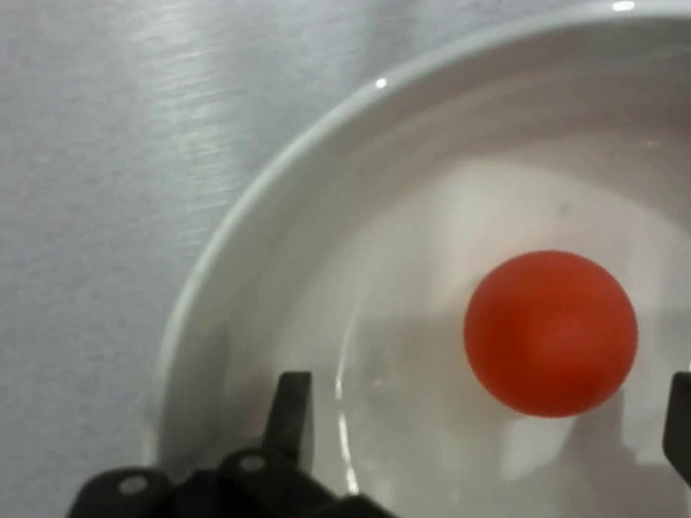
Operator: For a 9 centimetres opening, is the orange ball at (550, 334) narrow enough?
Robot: Yes
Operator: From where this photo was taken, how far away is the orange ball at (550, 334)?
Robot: It's about 6.2 inches away.
